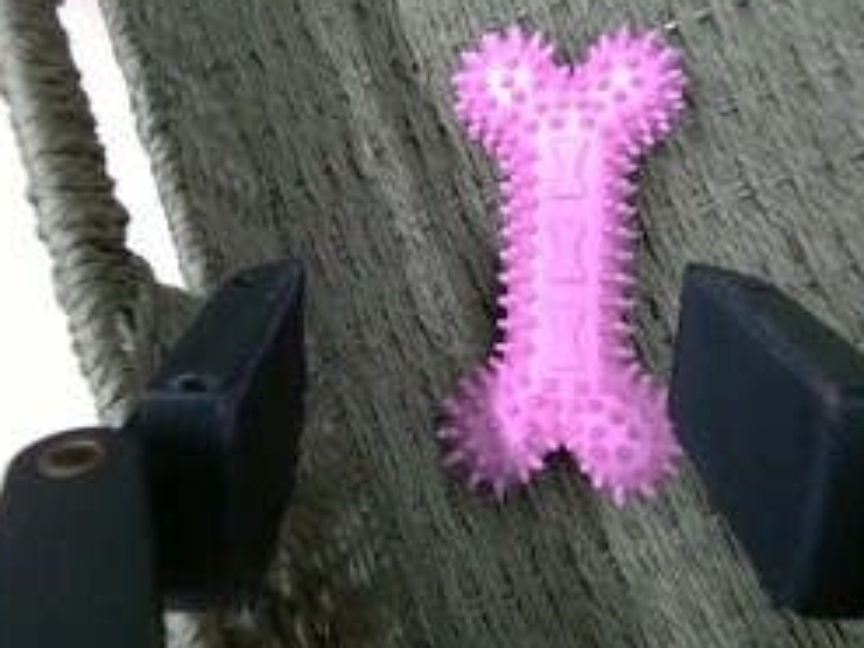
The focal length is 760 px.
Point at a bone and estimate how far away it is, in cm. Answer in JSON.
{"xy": [568, 267], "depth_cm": 18.2}
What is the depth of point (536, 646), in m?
0.200
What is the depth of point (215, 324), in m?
0.085
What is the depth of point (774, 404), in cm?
7.9
